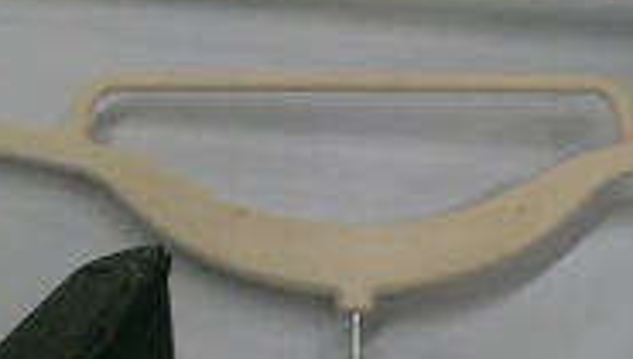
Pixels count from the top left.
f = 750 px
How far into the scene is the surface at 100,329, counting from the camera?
79 mm
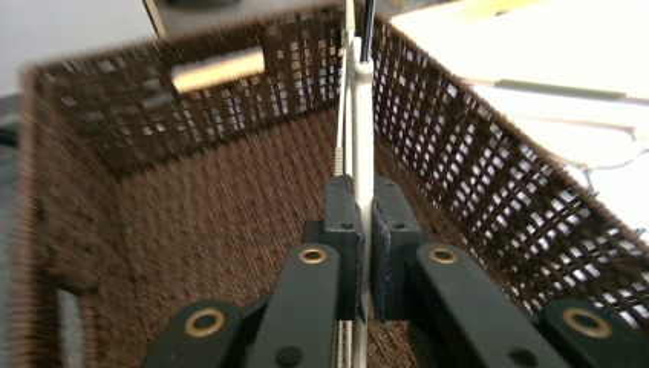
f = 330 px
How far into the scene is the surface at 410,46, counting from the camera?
252 mm
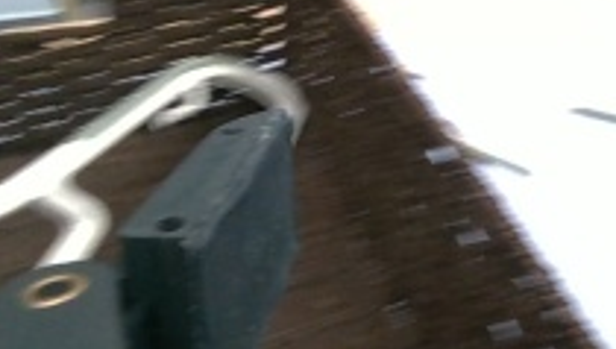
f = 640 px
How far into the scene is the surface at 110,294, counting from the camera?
72 mm
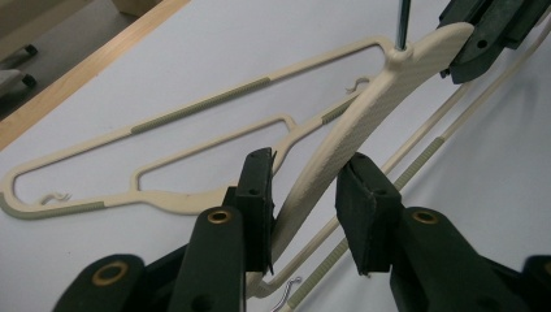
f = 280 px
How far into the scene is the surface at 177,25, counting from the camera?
393 mm
